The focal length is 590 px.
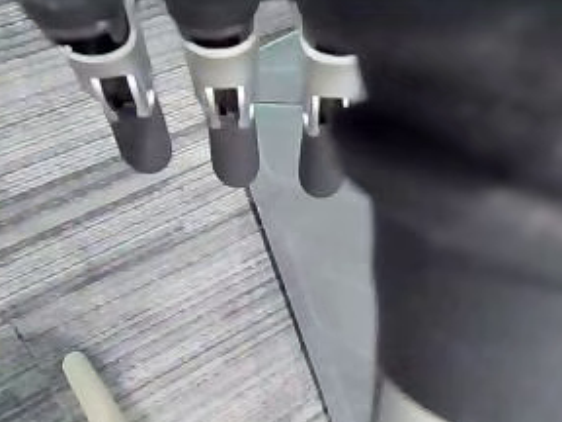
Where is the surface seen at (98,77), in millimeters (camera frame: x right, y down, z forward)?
(-38, -27, 127)

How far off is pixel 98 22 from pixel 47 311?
21.15 inches

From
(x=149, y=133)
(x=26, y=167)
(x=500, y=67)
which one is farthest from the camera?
(x=26, y=167)

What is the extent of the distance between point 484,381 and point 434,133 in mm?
24

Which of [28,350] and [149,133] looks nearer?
[149,133]

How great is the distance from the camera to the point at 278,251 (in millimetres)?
664

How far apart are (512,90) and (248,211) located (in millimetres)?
638

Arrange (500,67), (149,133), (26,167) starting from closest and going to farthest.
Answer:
(500,67), (149,133), (26,167)

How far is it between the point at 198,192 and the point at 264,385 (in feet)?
0.839

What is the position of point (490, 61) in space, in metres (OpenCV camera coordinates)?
(0.014, -0.010, 0.041)

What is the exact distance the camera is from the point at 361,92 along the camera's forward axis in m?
0.058

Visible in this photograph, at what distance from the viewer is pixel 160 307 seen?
63.4 centimetres

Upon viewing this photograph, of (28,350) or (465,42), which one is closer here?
(465,42)

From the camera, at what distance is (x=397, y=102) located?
0.053 m

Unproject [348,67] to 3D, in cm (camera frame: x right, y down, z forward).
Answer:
(1.2, -2.6, 11.0)

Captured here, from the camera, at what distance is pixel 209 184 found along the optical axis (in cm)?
65.0

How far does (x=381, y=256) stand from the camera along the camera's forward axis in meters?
0.058

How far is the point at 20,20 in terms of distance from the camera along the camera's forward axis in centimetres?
54.2

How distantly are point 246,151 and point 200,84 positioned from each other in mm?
29

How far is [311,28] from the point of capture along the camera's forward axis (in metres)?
0.063

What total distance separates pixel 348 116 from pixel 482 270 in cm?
2.0

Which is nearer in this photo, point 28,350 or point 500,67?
point 500,67

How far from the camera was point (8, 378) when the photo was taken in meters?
0.561
